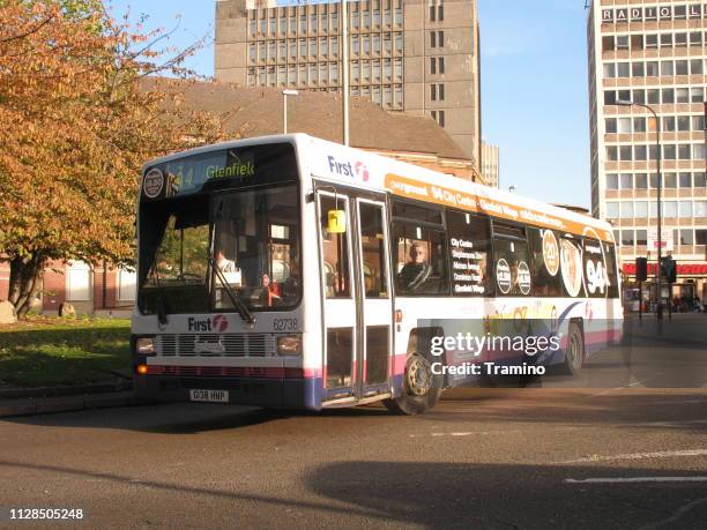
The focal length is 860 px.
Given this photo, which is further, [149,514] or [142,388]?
[142,388]

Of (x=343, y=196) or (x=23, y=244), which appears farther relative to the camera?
(x=23, y=244)

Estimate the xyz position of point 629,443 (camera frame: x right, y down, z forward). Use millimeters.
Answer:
(2584, 1679, 8094)

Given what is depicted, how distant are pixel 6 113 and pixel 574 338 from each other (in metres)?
10.8

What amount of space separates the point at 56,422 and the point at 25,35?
23.9 feet

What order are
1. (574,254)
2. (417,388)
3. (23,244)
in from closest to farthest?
(417,388)
(574,254)
(23,244)

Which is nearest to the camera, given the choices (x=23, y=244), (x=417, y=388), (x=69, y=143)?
(x=417, y=388)

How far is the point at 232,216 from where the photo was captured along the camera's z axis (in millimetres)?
8938

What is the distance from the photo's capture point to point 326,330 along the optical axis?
8.55m

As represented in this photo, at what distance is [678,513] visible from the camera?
18.3 ft

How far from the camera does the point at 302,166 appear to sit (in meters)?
8.66

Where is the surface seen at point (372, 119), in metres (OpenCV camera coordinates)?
(1.67, -12.75, 75.56)

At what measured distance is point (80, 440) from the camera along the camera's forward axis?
8984mm

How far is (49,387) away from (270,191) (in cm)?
547

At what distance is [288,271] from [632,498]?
3963 millimetres

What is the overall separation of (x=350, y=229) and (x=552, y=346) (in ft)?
19.9

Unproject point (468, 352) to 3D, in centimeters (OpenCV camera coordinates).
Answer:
(149, 114, 1120)

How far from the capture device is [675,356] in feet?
65.6

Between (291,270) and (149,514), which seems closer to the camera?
(149,514)

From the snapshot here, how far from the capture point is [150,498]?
616 centimetres

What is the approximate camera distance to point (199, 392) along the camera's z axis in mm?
8914

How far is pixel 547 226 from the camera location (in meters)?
14.3

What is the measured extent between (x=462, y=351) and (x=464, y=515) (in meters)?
5.55
